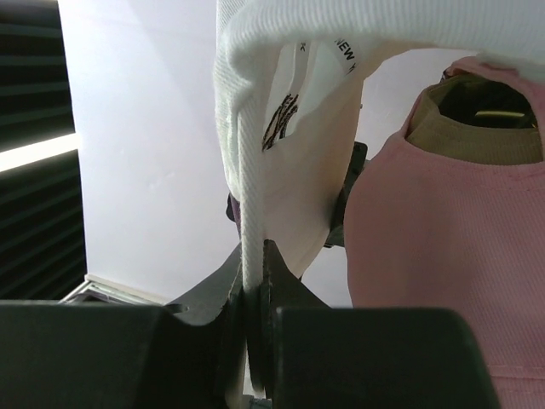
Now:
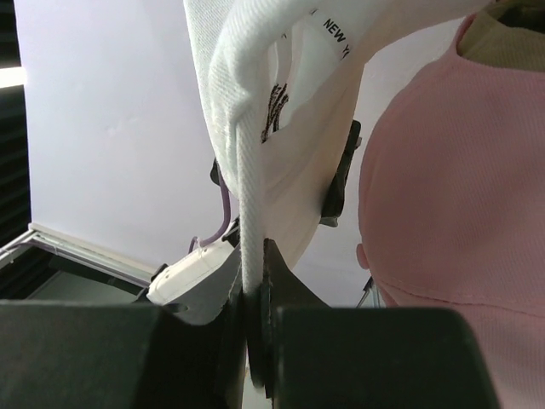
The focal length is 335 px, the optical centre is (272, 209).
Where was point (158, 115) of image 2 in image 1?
[192, 169]
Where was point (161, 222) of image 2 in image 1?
[200, 266]
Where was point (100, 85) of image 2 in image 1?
[140, 148]
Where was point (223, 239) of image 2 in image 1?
hidden
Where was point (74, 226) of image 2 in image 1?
[123, 274]
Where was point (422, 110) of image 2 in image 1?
[379, 182]
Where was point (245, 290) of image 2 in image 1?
on the gripper
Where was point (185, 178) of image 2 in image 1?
[219, 224]
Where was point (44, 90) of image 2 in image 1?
[94, 157]
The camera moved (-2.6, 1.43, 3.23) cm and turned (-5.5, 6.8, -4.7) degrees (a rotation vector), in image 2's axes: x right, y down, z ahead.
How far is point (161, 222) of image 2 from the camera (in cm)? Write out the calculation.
Match in image 1: (200, 266)
Lens distortion: small
Corrected for the turn = (200, 266) rotated by (5.5, -6.8, 4.7) degrees = (155, 227)
Shift in x = 155 − 161 = -6 px, too small to triangulate
Estimated depth ≈ 87.0 cm
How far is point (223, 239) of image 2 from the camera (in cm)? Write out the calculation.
Match in image 1: hidden, so can't triangulate
Estimated depth ≈ 45.2 cm
